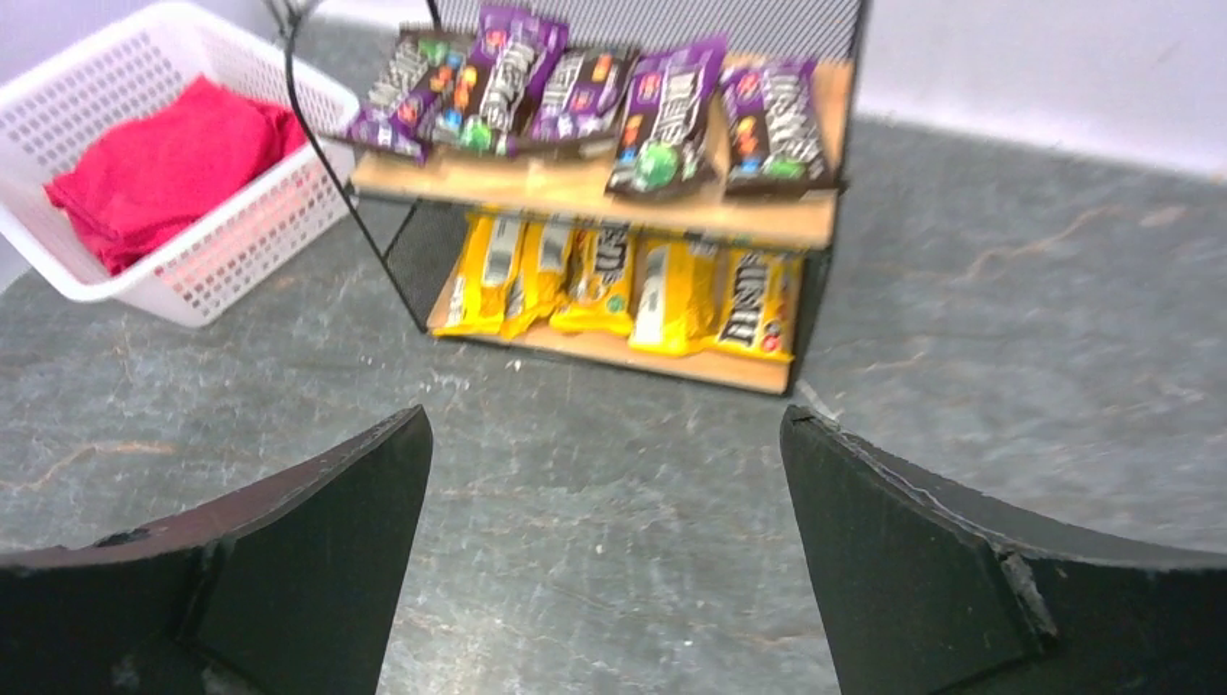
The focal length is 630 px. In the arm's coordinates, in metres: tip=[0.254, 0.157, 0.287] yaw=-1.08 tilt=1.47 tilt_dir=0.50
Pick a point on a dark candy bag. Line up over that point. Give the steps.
Dark candy bag: pixel (777, 158)
Spot straight below the gripper: (655, 625)
Gap right in the image ≈ 0.079 m
Gap up in the image ≈ 0.192 m
Image right, in the arm's axes = (cos(yaw), sin(yaw)) = (cos(-1.08), sin(-1.08)) = (0.471, -0.882)
Image up, in the arm's axes = (-sin(yaw), cos(yaw)) = (0.882, 0.471)
Move = gap right × image right + gap up × image up = 0.079 × (0.471, -0.882) + 0.192 × (0.882, 0.471) = (0.207, 0.021) m
Goal = tip + move = (0.254, 0.157) + (0.207, 0.021) = (0.461, 0.178) m
Distance to move = √(0.207² + 0.021²) = 0.208 m
Lined up before the move (within 0.02 m)? 0.208 ≥ 0.02, so no
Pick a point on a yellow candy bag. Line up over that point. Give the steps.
Yellow candy bag: pixel (674, 319)
Spot straight below the gripper: (655, 625)
Gap right in the image ≈ 0.024 m
Gap up in the image ≈ 0.202 m
Image right, in the arm's axes = (cos(yaw), sin(yaw)) = (cos(-1.08), sin(-1.08)) = (0.471, -0.882)
Image up, in the arm's axes = (-sin(yaw), cos(yaw)) = (0.882, 0.471)
Move = gap right × image right + gap up × image up = 0.024 × (0.471, -0.882) + 0.202 × (0.882, 0.471) = (0.189, 0.074) m
Goal = tip + move = (0.254, 0.157) + (0.189, 0.074) = (0.443, 0.231) m
Distance to move = √(0.189² + 0.074²) = 0.203 m
Lined up before the move (within 0.02 m)? 0.203 ≥ 0.02, so no
